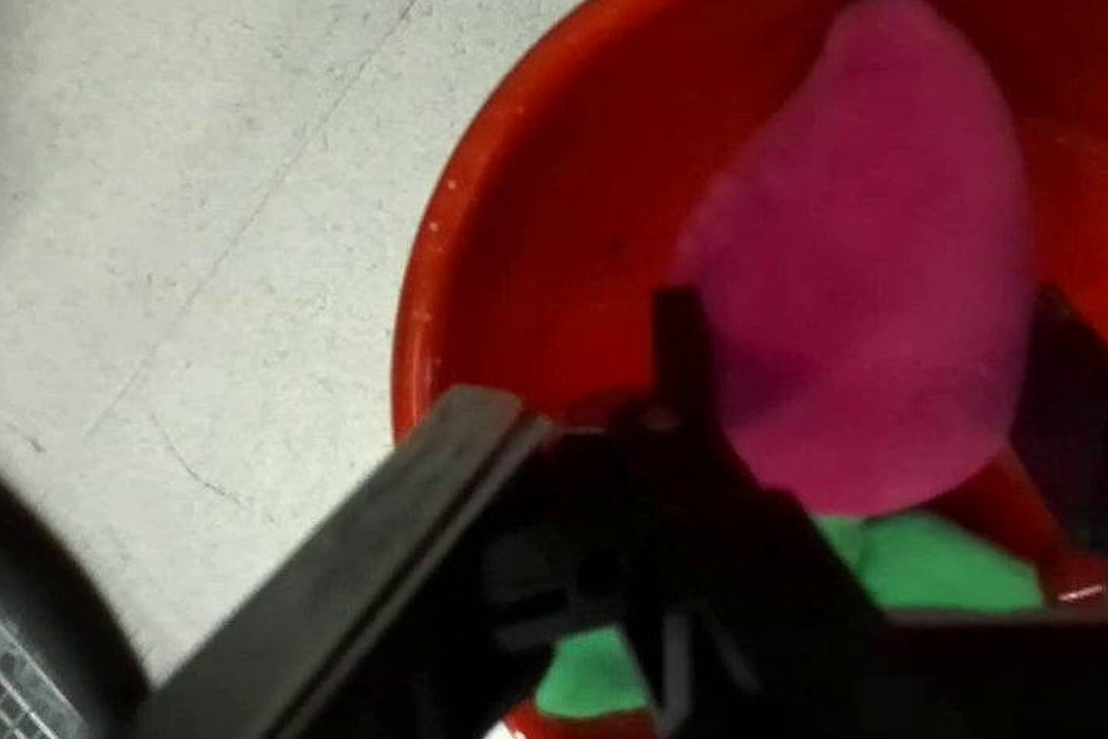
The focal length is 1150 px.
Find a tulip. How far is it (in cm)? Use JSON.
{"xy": [874, 209], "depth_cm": 14.7}
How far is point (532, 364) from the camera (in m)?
0.200
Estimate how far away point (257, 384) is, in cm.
89.6
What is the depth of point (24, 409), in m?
0.997
